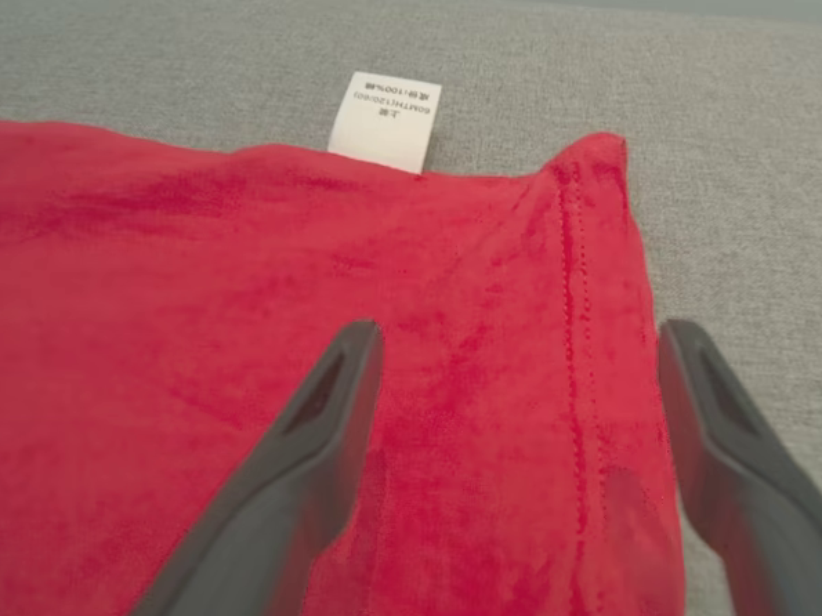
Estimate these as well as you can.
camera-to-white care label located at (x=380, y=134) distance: 0.18 metres
